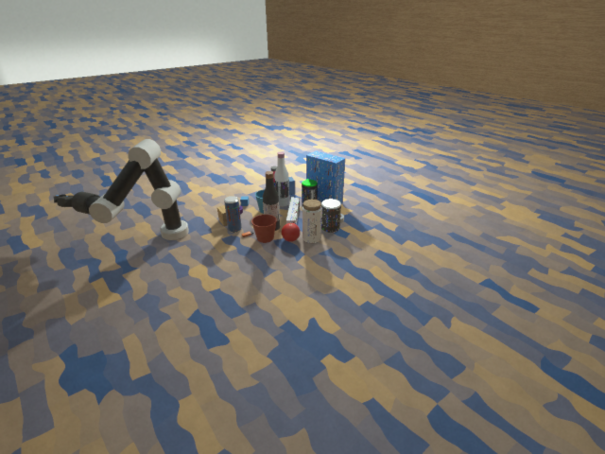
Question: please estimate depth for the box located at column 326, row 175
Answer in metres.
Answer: 1.47

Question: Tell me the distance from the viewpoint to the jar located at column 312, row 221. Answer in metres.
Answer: 1.25

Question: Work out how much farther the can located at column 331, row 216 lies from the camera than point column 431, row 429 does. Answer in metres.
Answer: 0.59

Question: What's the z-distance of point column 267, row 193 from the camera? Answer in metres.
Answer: 1.30

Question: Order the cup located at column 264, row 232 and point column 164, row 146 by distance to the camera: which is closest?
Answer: cup located at column 264, row 232

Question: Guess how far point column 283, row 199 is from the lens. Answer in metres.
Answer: 1.53

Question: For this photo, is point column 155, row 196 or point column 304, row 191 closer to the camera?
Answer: point column 155, row 196

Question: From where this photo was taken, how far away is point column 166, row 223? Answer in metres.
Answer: 1.32

